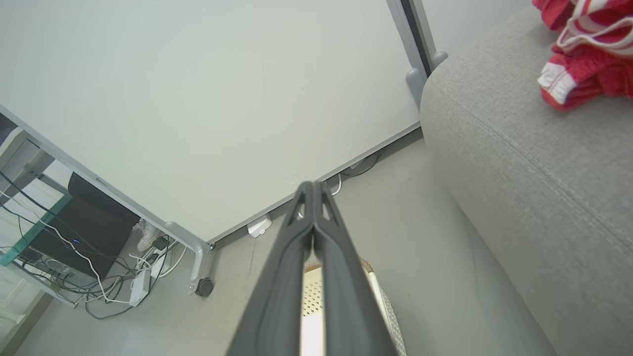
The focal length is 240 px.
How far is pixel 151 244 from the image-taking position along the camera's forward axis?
142.3 centimetres

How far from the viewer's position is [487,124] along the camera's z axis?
0.265m

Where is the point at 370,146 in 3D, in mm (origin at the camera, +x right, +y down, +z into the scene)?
(177, -93, 772)

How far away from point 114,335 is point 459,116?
4.976 feet

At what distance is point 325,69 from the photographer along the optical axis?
2.039 ft

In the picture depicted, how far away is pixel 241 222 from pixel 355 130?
21.35 inches

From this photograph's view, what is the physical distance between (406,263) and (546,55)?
1.491 feet

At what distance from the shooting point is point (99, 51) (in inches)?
21.29

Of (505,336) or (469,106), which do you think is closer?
(469,106)

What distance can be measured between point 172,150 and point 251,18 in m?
0.431

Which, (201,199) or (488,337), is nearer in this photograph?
(488,337)

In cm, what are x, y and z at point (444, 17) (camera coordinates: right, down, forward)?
(31.8, -38.8, 57.8)

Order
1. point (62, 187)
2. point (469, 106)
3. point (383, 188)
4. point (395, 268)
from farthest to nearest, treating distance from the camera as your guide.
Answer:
point (62, 187)
point (383, 188)
point (395, 268)
point (469, 106)

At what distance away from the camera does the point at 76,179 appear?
1.145 metres

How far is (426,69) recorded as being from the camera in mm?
657

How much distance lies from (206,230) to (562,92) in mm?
996

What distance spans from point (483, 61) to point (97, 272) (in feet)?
7.100

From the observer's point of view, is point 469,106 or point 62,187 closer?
point 469,106

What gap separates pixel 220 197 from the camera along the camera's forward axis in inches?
32.74

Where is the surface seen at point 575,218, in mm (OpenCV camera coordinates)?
(196, 33, 171)

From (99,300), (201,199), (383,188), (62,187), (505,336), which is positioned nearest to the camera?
(505,336)

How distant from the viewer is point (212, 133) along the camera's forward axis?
693mm

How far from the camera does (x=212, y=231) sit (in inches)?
36.51
